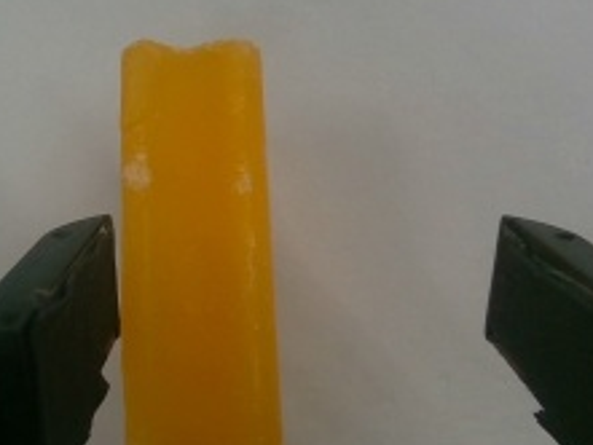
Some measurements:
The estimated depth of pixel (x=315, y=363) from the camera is seventeen centimetres.
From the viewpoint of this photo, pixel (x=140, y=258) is eleven centimetres away.
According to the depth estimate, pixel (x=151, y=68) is eleven centimetres from the camera.
